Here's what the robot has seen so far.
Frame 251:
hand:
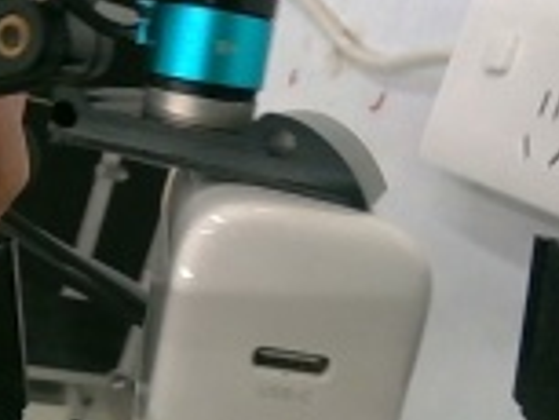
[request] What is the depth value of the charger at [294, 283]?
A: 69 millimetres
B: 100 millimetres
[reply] A
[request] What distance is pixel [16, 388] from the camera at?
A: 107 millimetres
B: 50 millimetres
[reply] A
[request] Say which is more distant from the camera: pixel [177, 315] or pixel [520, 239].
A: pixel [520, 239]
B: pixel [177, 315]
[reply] A
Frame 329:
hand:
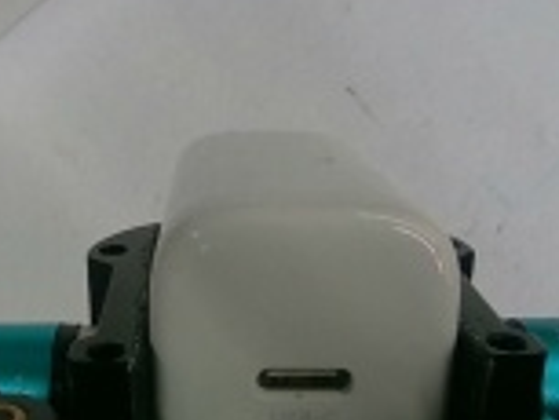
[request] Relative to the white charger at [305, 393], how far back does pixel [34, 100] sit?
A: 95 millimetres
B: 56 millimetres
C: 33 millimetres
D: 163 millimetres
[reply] D
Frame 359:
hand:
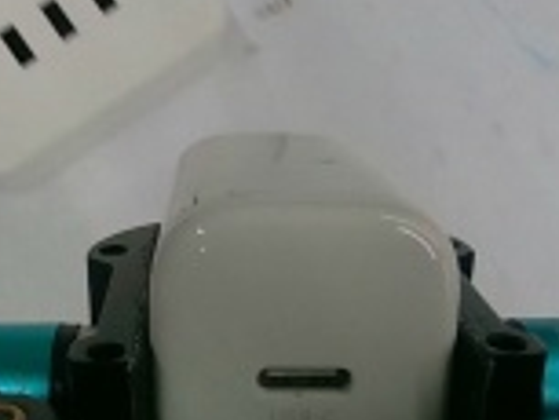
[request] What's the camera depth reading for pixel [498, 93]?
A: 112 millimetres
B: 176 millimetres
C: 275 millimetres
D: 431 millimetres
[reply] C
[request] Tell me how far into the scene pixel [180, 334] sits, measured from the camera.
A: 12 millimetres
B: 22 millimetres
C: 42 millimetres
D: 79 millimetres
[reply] D
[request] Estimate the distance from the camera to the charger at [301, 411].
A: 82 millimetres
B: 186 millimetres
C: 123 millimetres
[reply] A
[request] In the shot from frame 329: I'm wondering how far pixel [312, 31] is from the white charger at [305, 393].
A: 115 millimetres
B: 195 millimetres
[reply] B
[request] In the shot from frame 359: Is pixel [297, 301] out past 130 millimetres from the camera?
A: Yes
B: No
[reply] B
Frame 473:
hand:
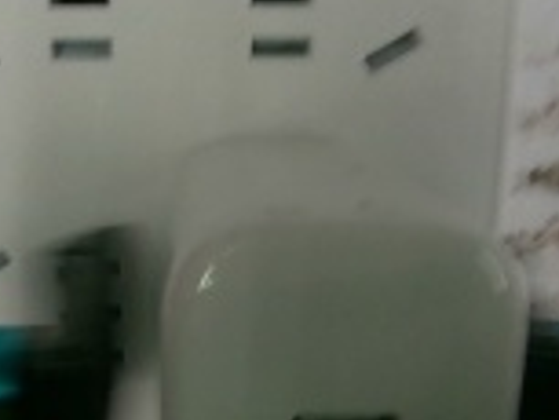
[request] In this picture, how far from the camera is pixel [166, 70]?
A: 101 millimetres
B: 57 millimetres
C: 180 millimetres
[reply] A
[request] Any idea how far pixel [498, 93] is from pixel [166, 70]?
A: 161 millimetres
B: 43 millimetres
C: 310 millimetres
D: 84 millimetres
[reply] B
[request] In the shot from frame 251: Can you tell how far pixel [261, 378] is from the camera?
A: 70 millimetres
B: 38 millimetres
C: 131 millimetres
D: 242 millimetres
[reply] A
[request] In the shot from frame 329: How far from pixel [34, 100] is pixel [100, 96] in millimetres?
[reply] 21 millimetres
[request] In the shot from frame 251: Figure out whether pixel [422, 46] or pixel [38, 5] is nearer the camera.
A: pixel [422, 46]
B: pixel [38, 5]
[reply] B
